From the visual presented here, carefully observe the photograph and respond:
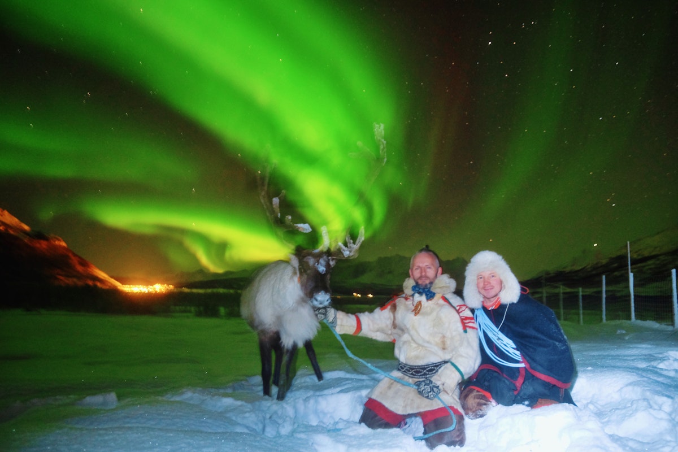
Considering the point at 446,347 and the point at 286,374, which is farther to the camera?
the point at 286,374

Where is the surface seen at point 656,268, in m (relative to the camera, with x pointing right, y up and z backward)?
(29.83, -3.96, -43.06)

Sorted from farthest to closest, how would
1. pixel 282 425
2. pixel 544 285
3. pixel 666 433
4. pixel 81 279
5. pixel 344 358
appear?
pixel 544 285 > pixel 81 279 > pixel 344 358 > pixel 282 425 > pixel 666 433

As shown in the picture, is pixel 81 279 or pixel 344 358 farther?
pixel 81 279

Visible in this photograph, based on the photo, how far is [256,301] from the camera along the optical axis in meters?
4.92

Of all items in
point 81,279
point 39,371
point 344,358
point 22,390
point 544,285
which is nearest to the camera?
point 22,390

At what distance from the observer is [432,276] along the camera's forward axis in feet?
10.9

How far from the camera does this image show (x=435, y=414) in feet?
9.61

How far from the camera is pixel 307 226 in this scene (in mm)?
5199

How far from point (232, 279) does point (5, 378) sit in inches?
956

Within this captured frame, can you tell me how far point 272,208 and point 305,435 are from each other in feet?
9.64

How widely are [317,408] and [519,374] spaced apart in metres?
1.84

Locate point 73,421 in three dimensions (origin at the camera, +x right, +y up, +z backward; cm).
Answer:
(-176, -129, -303)

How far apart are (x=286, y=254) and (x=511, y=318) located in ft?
8.42

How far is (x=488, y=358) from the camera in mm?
3203

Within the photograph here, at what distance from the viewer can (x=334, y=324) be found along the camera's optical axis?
11.5 ft

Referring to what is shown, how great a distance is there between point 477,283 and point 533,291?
686 inches

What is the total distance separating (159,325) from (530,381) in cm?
1027

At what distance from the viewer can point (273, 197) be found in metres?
5.57

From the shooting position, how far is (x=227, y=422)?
3.29 meters

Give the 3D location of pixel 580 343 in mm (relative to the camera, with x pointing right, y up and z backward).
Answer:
(3765, -1836, -7141)

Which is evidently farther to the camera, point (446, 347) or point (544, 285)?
point (544, 285)

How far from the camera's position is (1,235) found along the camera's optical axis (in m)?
12.9
